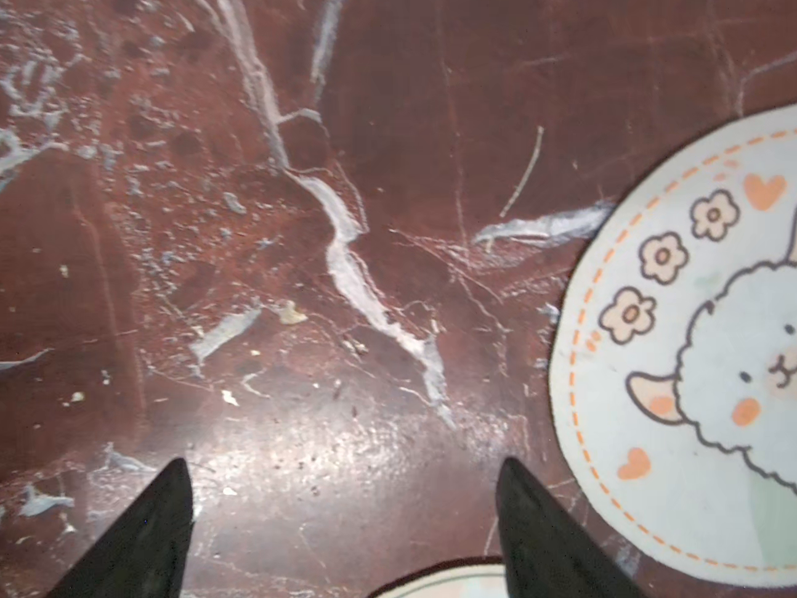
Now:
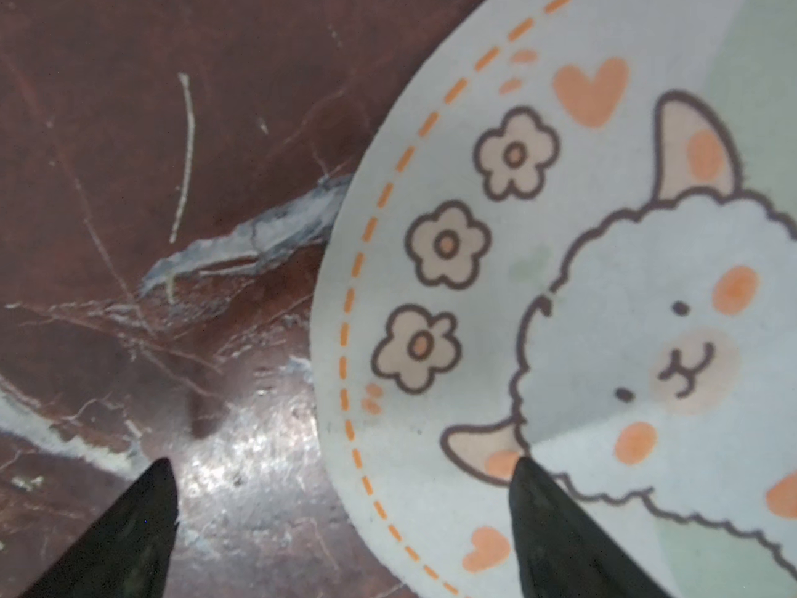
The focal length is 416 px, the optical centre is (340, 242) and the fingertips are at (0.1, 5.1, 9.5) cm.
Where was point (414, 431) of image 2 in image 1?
[611, 369]
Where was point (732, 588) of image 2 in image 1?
[789, 536]
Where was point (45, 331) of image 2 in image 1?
[406, 251]
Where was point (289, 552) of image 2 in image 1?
[502, 435]
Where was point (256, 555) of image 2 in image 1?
[480, 432]
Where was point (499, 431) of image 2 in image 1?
[663, 382]
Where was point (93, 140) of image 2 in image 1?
[478, 149]
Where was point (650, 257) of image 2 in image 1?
[777, 293]
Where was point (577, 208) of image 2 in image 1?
[741, 253]
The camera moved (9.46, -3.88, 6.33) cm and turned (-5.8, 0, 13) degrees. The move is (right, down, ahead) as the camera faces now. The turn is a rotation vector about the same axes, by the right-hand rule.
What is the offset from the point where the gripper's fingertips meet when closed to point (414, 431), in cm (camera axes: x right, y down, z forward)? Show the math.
Same point in image 1: (611, 369)
Lens distortion: small
Corrected for the turn = (611, 369) rotated by (5.8, 0, -13) degrees = (623, 262)
Shift in x = 623 - 414 = 209 px
Pixels from centre = 623 - 340 = 283 px
Depth = (focal length * move right - pixels from centre * move ahead) / shift = (416 * 9.46 - 283 * 6.33) / 209 = (3935.36 - 1791.39) / 209 = 2143.97 / 209 = 10.3 cm
Right of the camera: about 1.8 cm
Down from the camera: about 4.4 cm
Offset = (right, down, depth) - fingertips = (1.8, 4.4, 10.3) - (0.1, 5.1, 9.5) = (1.7, -0.7, 0.8) cm
Between the fingers? maybe
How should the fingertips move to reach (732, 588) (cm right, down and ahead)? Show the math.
Same point in image 1: (789, 536)
Lens distortion: small
Corrected for the turn = (789, 536) rotated by (5.8, 0, -13) degrees = (813, 377)
Shift in y = 377 - 588 = -211 px
Pixels from centre = 377 - 242 = 135 px
Depth = (focal length * move down - pixels from centre * move ahead) / shift = (416 * (-3.88) - 135 * 6.33) / (-211) = (-1614.08 - 854.55) / (-211) = -2468.63 / (-211) = 11.7 cm
Right of the camera: about 11.1 cm
Down from the camera: about 9.1 cm
Offset = (right, down, depth) - fingertips = (11.1, 9.1, 11.7) - (0.1, 5.1, 9.5) = (11.0, 4.0, 2.2) cm
Between the fingers? no
